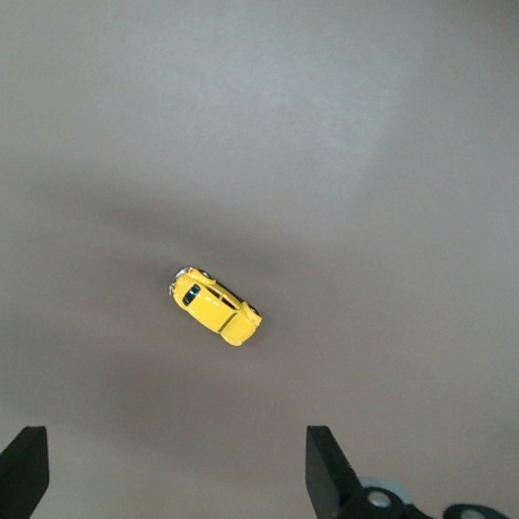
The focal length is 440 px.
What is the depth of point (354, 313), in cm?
50.4
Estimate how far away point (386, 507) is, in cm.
10.0
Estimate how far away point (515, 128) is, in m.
0.443
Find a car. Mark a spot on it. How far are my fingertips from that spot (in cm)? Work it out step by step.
Where the fingertips would meet: pixel (178, 435), depth ≈ 16.4 cm
Car: pixel (215, 308), depth ≈ 46.8 cm
Ahead = object depth − fingertip depth = 46.8 − 16.4 = 30.4 cm
Right of the fingertips ≈ 2.0 cm
Down from the fingertips ≈ -2.1 cm
Straight-line distance = √(ahead² + right² + down²) = √(30.4² + 2.0² + (-2.1)²) = 30.5 cm
